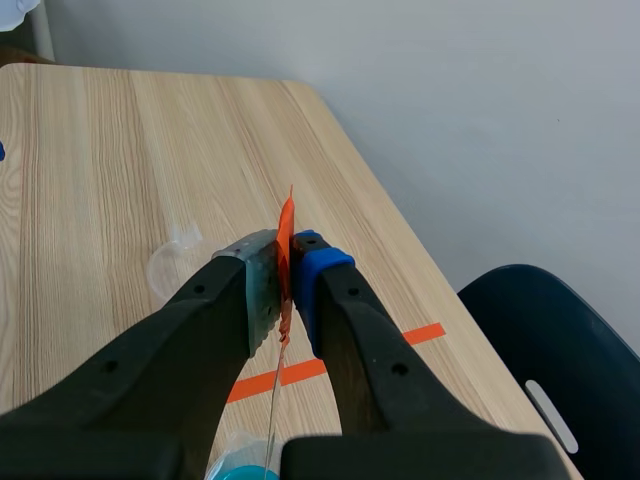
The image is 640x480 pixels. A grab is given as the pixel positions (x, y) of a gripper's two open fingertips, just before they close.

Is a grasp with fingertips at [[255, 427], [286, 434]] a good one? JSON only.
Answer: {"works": true}

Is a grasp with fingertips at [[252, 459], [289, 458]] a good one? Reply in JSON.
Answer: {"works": false, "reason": "off_balance"}

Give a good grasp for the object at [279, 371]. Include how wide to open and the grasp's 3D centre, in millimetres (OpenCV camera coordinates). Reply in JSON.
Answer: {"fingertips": [[259, 405], [286, 409]], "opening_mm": 30, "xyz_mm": [-57, 183, 421]}

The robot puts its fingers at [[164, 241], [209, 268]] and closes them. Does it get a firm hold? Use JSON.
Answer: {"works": true}

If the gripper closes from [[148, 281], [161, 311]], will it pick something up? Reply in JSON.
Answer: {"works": false, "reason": "finger_hits_object"}

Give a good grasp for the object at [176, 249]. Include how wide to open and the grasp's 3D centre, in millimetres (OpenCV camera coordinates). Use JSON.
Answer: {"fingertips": [[142, 254], [192, 275]], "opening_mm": 61, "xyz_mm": [-177, 30, 437]}

